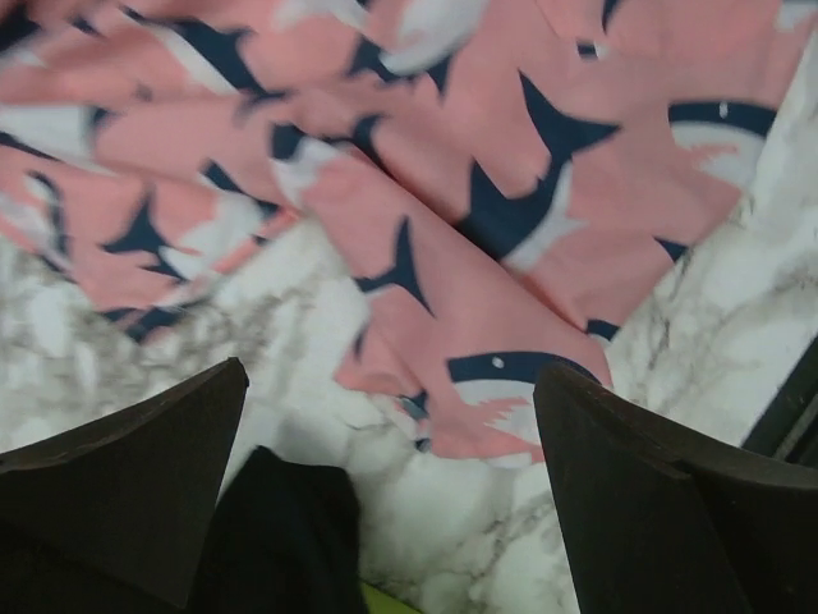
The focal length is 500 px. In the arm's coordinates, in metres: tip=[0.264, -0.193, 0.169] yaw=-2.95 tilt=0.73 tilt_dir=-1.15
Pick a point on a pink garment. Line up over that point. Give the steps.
Pink garment: pixel (509, 163)
Where the gripper would land: (439, 318)
Offset right in the image ≈ 0.031 m
Offset up in the image ≈ 0.076 m
Image right, in the arm's axes = (cos(yaw), sin(yaw)) = (cos(-2.95), sin(-2.95)) = (-0.982, -0.190)
Image up, in the arm's axes = (-sin(yaw), cos(yaw)) = (0.190, -0.982)
Move = offset right × image right + offset up × image up = 0.031 × (-0.982, -0.190) + 0.076 × (0.190, -0.982) = (-0.016, -0.081) m
New position = tip + move = (0.264, -0.193) + (-0.016, -0.081) = (0.248, -0.274) m
Distance to move = √((-0.016)² + (-0.081)²) = 0.083 m
Lined up to begin with (within 0.02 m)? 0.083 ≥ 0.02, so no
